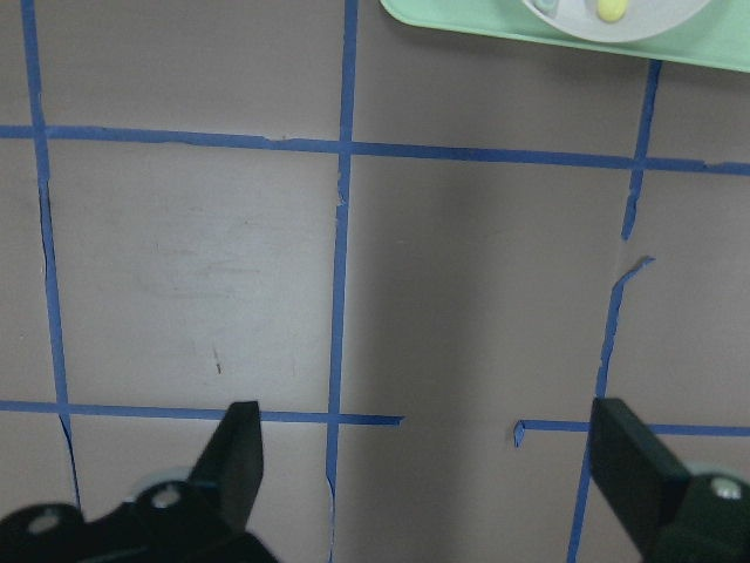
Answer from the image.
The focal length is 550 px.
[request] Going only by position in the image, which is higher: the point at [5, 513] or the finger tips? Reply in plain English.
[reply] The finger tips are higher in the image.
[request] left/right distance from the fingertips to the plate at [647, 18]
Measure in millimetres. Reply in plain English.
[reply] Laterally, the plate at [647, 18] lies away from the gripper tips by 178 mm right.
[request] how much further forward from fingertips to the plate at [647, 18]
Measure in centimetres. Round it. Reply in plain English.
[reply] In the pointing direction, the distance still to close between the jaws and the plate at [647, 18] is 30 cm.
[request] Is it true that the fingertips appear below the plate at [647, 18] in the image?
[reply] Yes.
